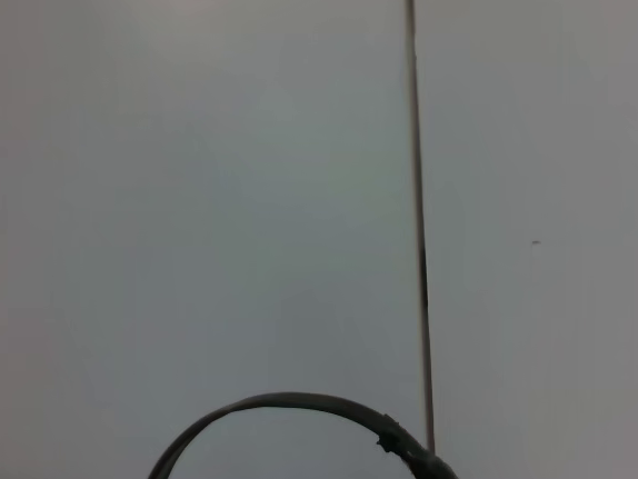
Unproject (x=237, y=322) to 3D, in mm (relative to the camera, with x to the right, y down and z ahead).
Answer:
(-63, 64, 519)

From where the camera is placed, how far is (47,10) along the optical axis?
576 millimetres

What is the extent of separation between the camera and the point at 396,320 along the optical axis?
480mm

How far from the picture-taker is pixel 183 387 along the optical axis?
1.745ft

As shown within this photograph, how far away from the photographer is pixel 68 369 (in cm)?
56.4

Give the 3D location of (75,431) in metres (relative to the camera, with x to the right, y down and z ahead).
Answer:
(-0.199, 0.157, 0.561)

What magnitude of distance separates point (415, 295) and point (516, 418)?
0.105 metres

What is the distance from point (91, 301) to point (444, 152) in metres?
0.308

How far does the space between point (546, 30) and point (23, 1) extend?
16.93 inches

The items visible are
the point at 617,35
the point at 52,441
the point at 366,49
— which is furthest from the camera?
the point at 52,441

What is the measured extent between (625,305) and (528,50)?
0.179 meters

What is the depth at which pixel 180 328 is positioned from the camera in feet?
1.750

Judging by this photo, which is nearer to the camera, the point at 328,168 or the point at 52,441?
the point at 328,168

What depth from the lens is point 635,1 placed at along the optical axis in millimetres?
431

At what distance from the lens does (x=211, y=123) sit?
528mm

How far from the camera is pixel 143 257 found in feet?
1.785

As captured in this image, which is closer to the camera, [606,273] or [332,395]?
[606,273]

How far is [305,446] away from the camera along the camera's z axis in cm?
50.0

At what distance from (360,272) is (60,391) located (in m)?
0.274

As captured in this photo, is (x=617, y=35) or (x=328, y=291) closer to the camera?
(x=617, y=35)

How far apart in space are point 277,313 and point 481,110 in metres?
0.210

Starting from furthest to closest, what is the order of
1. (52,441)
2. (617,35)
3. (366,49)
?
(52,441), (366,49), (617,35)

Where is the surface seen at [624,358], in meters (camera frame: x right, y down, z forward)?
(0.195, 0.076, 0.431)
